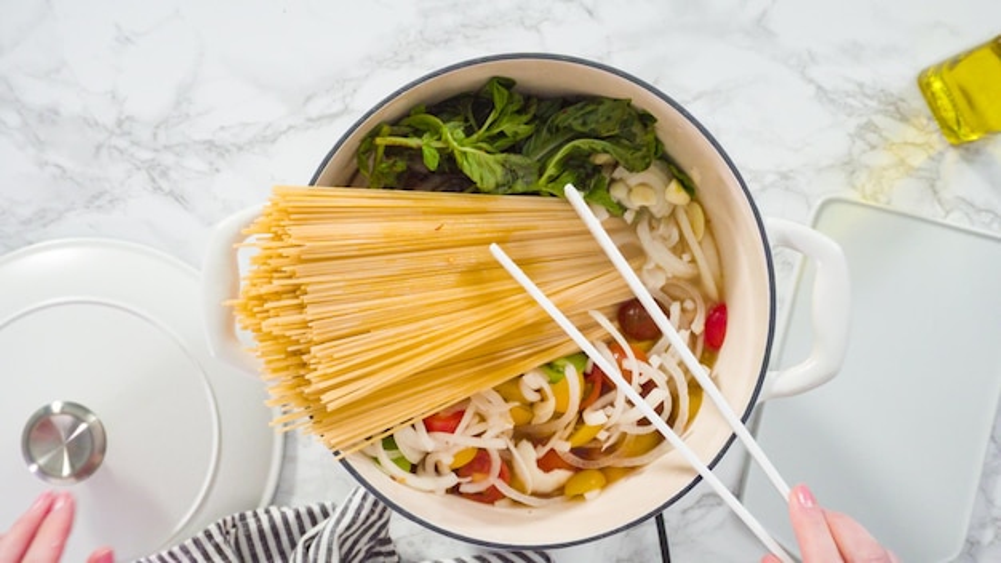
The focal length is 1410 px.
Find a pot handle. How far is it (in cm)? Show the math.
Position in the image: (821, 311)
Opposite edges: (813, 387), (816, 231)
Span in the image = sqrt((816 - 813)**2 + (387 - 231)**2) = 156 px
Actual span ~ 8.4 cm
Distance from the camera = focal length * actual span / span in the image = 1410 * 8.4 / 156 = 75.9 cm
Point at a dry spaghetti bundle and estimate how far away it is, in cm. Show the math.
Position in the image: (410, 299)
Opposite edges: (247, 328), (637, 258)
Span in the image = sqrt((637 - 247)**2 + (328 - 258)**2) = 396 px
Actual span ~ 21.7 cm
Distance from the camera = focal length * actual span / span in the image = 1410 * 21.7 / 396 = 77.3 cm
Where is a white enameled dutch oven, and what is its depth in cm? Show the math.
Position in the image: (736, 271)
Opposite edges: (203, 271), (846, 323)
Span in the image = sqrt((846 - 203)**2 + (323 - 271)**2) = 645 px
Actual span ~ 35.9 cm
Distance from the camera = focal length * actual span / span in the image = 1410 * 35.9 / 645 = 78.5 cm
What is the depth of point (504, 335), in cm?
78.7
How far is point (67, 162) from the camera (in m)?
0.933
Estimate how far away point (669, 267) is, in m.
0.831
